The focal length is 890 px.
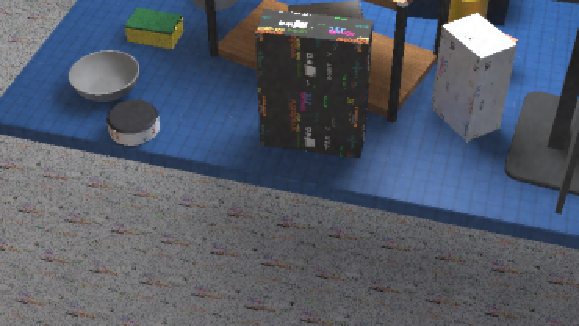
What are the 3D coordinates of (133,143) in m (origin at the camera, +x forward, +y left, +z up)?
(1.442, 0.255, 0.032)

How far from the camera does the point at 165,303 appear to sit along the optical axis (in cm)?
235.1

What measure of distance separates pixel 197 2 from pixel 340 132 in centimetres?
50.1

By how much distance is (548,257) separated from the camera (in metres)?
2.460

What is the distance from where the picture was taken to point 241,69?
1.594 metres

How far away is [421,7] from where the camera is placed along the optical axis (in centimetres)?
168.3

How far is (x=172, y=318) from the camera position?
7.595 ft

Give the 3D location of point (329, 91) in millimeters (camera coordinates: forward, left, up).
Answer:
(1342, -60, 108)

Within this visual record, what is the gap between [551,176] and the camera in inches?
54.34

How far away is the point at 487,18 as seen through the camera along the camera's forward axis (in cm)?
167.3

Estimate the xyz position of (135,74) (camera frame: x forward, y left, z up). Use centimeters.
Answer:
(155.1, 27.2, 15.6)

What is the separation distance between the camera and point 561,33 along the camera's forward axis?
65.38 inches

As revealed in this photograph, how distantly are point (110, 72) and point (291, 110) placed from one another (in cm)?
38.8

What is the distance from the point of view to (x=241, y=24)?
166.6cm
